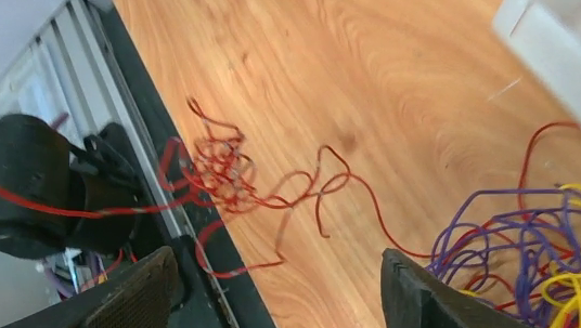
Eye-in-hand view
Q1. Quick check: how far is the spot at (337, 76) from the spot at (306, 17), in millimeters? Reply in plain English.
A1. 64 millimeters

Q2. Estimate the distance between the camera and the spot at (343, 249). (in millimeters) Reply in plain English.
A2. It's 309 millimeters away.

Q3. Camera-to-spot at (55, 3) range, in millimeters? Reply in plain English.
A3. Somewhere near 570 millimeters.

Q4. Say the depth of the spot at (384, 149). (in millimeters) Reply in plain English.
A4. The spot at (384, 149) sits about 315 millimeters away.

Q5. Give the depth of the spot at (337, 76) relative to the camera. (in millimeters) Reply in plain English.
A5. 350 millimeters.

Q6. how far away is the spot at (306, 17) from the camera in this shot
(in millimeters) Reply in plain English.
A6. The camera is 382 millimeters from the spot at (306, 17).

